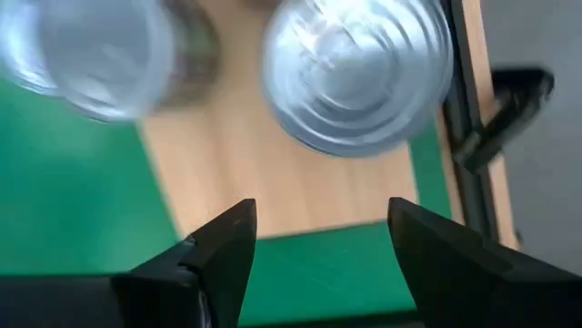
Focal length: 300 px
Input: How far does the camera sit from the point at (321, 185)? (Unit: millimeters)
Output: Roughly 225 mm
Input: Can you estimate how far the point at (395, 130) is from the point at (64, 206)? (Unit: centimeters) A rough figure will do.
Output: Roughly 38 cm
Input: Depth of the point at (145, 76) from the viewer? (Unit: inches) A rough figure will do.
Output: Roughly 6 in
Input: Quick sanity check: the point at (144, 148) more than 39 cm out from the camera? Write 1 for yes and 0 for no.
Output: 0
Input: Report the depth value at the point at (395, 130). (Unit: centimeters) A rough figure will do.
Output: Roughly 15 cm
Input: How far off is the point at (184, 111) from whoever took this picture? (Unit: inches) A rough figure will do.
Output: Roughly 9 in
